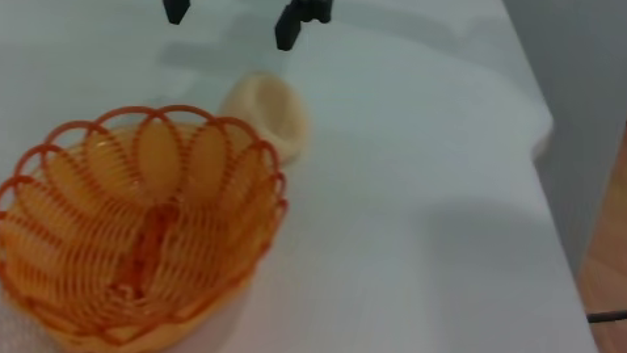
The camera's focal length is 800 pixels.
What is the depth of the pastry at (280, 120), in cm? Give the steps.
Real span ≈ 5.7 cm
Opposite edges: (237, 84), (306, 142)
Span in pixels = √((306 - 237)² + (142 - 84)²) = 90 px
Depth = focal length · real span / span in pixels = 800 · 5.7 / 90 = 50.7 cm
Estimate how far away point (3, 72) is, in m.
0.600
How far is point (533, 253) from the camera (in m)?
0.443
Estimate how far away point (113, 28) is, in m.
0.687
